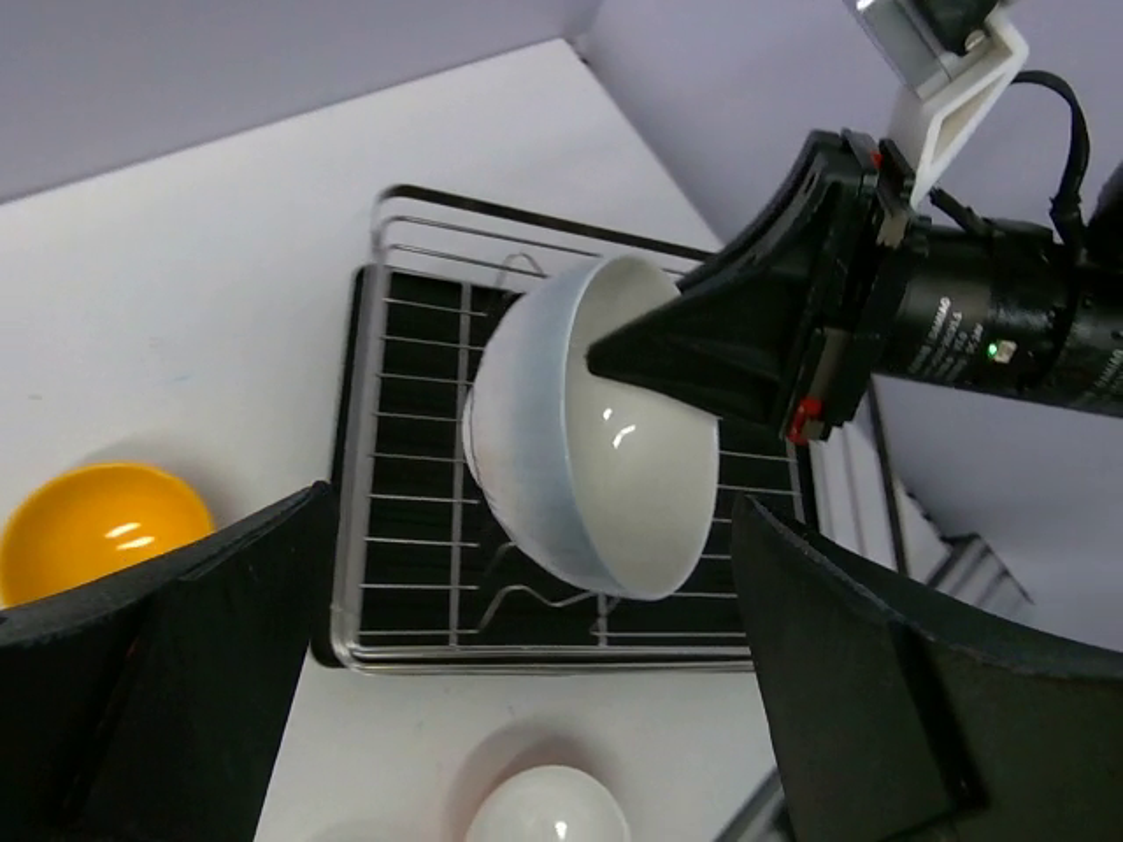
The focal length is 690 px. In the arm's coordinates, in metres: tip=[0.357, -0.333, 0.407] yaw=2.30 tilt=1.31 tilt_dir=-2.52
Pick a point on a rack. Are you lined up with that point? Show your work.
Rack: pixel (422, 653)
Where the gripper would land, going straight down: (364, 644)
Gap right in the picture ~ 0.036 m
Gap up in the picture ~ -0.004 m
Picture right, in the arm's axes = (cos(yaw), sin(yaw)) = (cos(2.30), sin(2.30)) = (-0.666, 0.746)
Picture up, in the arm's axes = (-sin(yaw), cos(yaw)) = (-0.746, -0.666)
Move = gap right * picture right + gap up * picture up = 0.036 * (-0.666, 0.746) + (-0.004) * (-0.746, -0.666) = (-0.021, 0.030) m
Target = tip + move = (0.357, -0.333) + (-0.021, 0.030) = (0.336, -0.303) m
Distance to move = sqrt((-0.021)**2 + 0.030**2) = 0.037 m
Lined up (within 0.02 m)? 0.037 >= 0.02, so no
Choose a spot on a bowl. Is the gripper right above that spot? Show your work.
Bowl: pixel (597, 439)
Where the gripper would land, going straight down: (364, 644)
Gap right in the picture ~ 0.064 m
Gap up in the picture ~ 0.067 m
Picture right, in the arm's axes = (cos(yaw), sin(yaw)) = (cos(2.30), sin(2.30)) = (-0.666, 0.746)
Picture up, in the arm's axes = (-sin(yaw), cos(yaw)) = (-0.746, -0.666)
Move = gap right * picture right + gap up * picture up = 0.064 * (-0.666, 0.746) + 0.067 * (-0.746, -0.666) = (-0.093, 0.003) m
Target = tip + move = (0.357, -0.333) + (-0.093, 0.003) = (0.264, -0.330) m
Distance to move = sqrt((-0.093)**2 + 0.003**2) = 0.093 m
Lined up (within 0.02 m)? 0.093 >= 0.02, so no
